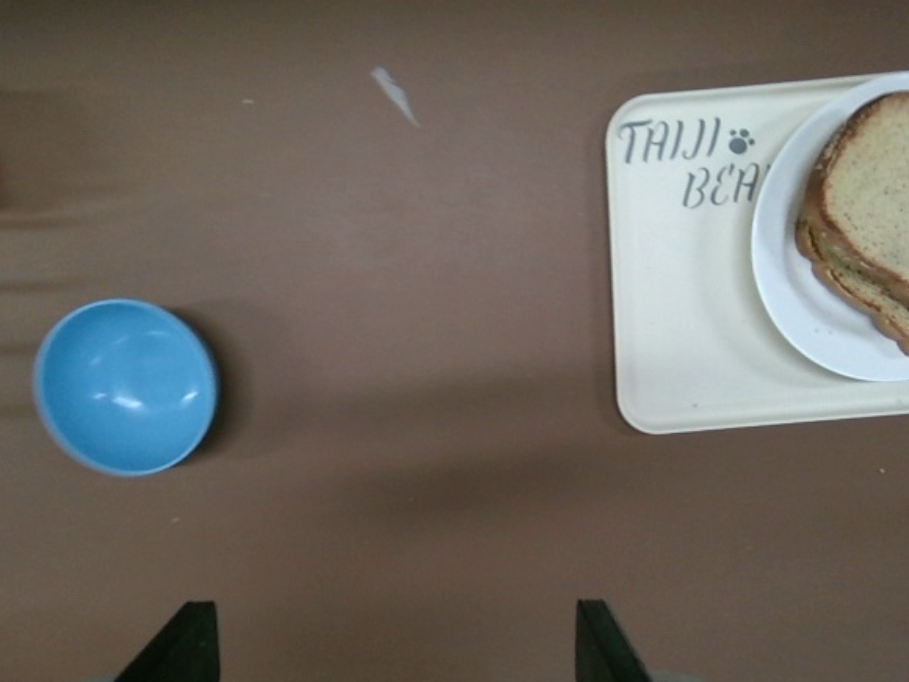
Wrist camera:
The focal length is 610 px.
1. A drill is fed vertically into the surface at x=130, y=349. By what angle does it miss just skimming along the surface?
71°
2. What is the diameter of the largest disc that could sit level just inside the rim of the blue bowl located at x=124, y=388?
11.9 centimeters
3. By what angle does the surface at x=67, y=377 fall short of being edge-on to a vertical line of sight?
38°
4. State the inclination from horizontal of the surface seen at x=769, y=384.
1°
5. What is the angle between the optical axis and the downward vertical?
4°
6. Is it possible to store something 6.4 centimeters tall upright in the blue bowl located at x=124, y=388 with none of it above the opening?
no
